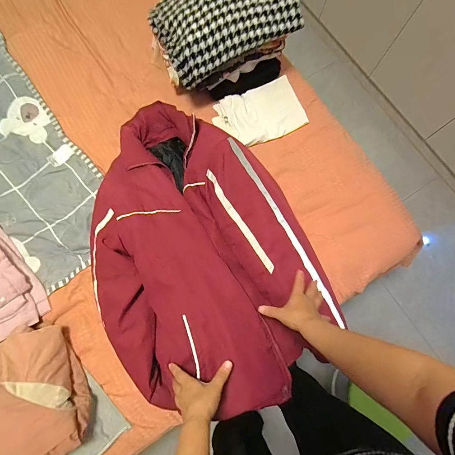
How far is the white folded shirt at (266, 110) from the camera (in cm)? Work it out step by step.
Opposite edges: (212, 123), (295, 92)
Real size ≈ 26.9 cm
Size in the image = √((295 - 212)² + (123 - 92)²) = 89 px
Focal length ≈ 280 px
Depth = focal length · real size / size in the image = 280 · 26.9 / 89 = 84.6 cm
